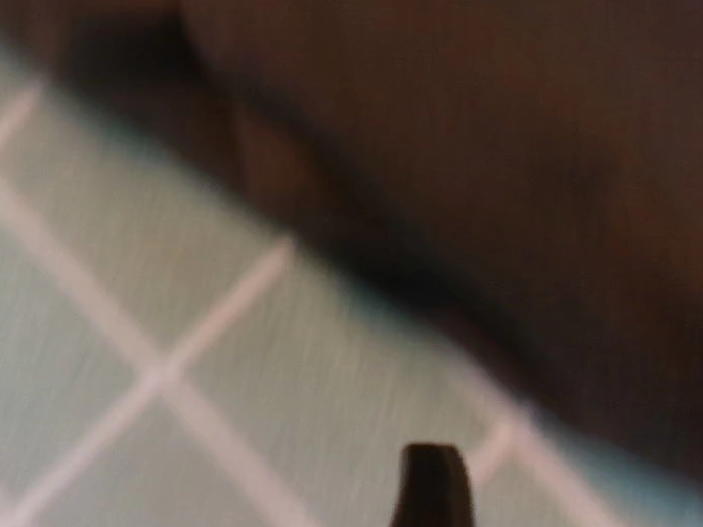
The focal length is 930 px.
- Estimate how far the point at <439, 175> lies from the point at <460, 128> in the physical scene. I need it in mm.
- 8 mm.
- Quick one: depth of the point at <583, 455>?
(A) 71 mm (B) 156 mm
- (B)
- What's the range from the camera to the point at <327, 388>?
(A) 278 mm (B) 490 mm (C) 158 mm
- (C)
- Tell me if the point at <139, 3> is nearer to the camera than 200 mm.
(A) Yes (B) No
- (A)
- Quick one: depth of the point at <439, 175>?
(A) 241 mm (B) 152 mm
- (B)
